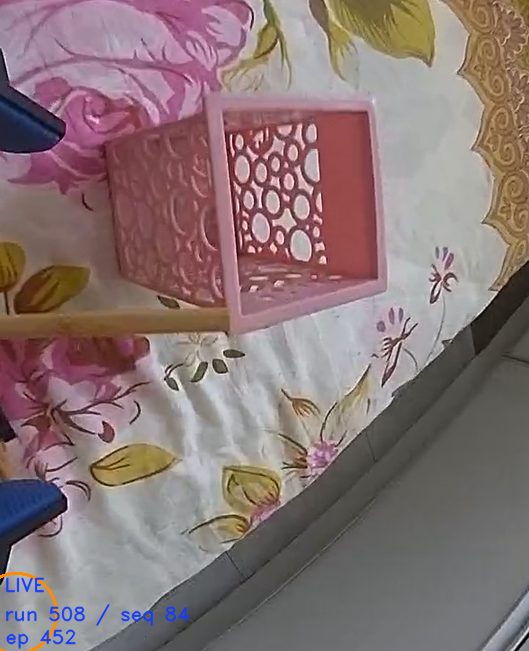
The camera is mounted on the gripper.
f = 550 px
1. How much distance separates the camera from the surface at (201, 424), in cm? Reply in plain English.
About 30.3 cm.
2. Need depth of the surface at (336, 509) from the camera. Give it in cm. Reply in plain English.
I'd estimate 86.3 cm.
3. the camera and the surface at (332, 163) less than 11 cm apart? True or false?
False.
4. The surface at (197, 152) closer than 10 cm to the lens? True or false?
False.
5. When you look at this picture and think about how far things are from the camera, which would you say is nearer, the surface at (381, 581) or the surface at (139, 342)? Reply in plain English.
I'd say the surface at (139, 342).
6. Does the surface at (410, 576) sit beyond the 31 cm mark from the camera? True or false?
True.
